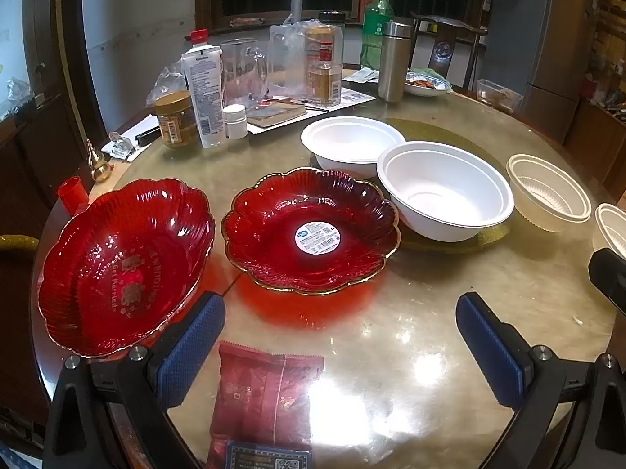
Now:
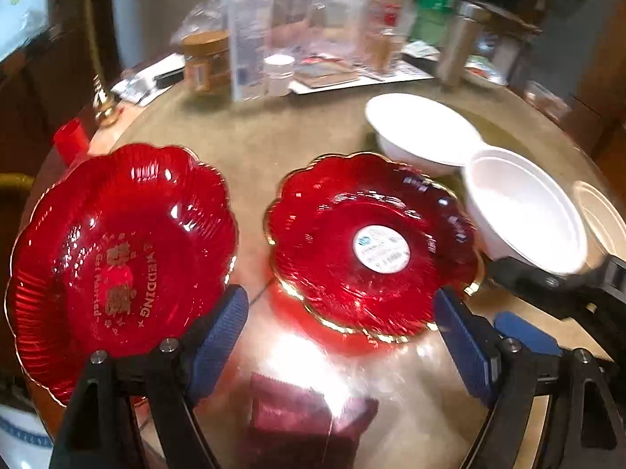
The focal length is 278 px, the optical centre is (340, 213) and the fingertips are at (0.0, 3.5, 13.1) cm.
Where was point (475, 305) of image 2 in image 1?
[403, 270]
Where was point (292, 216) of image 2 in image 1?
[243, 223]
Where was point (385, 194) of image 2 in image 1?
[318, 197]
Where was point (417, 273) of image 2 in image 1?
[346, 251]
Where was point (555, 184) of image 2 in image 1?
[481, 160]
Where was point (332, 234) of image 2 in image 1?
[276, 232]
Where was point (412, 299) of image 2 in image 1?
[342, 270]
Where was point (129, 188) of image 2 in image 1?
[135, 211]
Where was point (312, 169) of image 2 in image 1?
[257, 187]
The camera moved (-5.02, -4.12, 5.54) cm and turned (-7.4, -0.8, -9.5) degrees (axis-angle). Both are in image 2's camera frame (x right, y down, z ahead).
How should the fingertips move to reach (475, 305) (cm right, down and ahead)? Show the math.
In image 1: (403, 270)
Lens distortion: too large to triangulate
Depth ≈ 22.6 cm
Right of the camera ≈ 12.5 cm
Down from the camera ≈ 8.6 cm
From the fingertips = (right, down, depth) − fingertips = (12.5, 8.6, 22.6) − (0.0, 3.5, 13.1) = (12.5, 5.1, 9.5) cm
Between the fingers? no
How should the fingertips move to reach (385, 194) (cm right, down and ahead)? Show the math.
In image 1: (318, 197)
Lens distortion: small
Corrected for the turn = (318, 197) rotated by (7.4, 0.8, 9.5) degrees = (328, 158)
Disparity in x = 328 − 385 = -57 px
Pixels from centre = 328 − 340 = -12 px
Depth = (focal length × move right − pixels from centre × move ahead) / disparity = (278 × (-5.02) − (-12) × 5.54) / (-57) = (-1395.56 − (-66.48)) / (-57) = -1329.08 / (-57) = 23.3 cm
Right of the camera = (x − centre x) × depth / focal length = (385 − 340) × 23.3 / 278 = 3.8 cm
Down from the camera = (y − centre y) × depth / focal length = (194 − 213) × 23.3 / 278 = -1.6 cm
From the fingertips = (right, down, depth) − fingertips = (3.8, -1.6, 23.3) − (0.0, 3.5, 13.1) = (3.8, -5.1, 10.2) cm
Between the fingers? no
